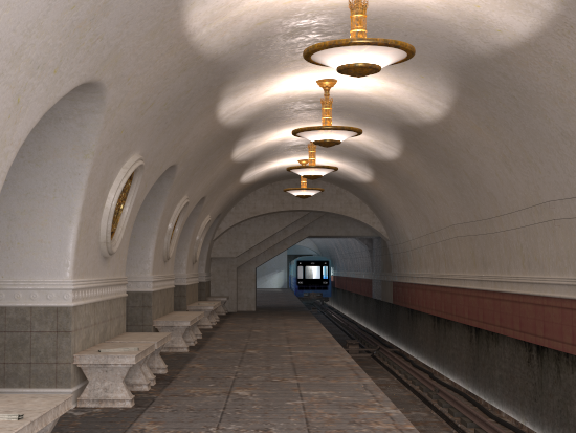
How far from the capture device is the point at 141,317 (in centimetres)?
1483

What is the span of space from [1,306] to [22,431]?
421 centimetres

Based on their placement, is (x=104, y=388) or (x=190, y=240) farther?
(x=190, y=240)

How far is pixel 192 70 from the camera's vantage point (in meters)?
9.81

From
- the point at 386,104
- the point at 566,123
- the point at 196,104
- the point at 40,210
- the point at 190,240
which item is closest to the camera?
the point at 40,210

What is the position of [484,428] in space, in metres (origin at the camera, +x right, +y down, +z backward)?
(2.78, 3.00, -13.36)

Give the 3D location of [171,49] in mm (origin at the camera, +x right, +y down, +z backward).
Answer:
(-1085, -1546, -8560)

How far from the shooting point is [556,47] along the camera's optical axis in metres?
8.69

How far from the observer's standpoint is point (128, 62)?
7.82 meters

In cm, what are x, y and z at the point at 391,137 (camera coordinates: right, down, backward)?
(185, -142, -1684)

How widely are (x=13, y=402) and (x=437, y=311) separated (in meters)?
15.9

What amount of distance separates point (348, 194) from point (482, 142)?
47.9 ft

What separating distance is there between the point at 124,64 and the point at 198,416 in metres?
3.20

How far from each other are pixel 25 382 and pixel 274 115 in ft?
25.7

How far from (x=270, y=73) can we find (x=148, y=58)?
13.2 ft

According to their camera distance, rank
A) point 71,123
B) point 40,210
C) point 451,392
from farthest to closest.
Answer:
point 451,392, point 40,210, point 71,123

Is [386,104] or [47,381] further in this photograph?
[386,104]

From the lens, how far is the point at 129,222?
11.9m

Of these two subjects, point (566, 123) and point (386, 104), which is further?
point (386, 104)

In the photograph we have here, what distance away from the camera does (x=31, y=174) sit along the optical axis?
28.6 feet

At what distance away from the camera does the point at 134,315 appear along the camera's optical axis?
1483cm

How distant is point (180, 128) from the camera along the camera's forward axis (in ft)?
38.9

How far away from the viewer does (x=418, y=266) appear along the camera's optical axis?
2326 centimetres
